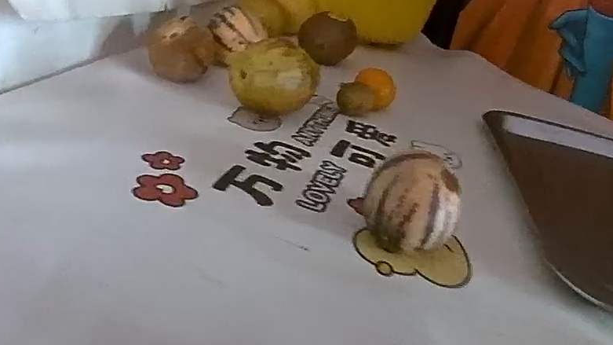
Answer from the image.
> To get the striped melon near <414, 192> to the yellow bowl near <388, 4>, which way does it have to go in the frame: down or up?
up
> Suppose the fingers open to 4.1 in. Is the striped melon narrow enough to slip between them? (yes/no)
yes
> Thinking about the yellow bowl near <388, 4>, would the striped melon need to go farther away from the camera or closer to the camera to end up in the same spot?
farther
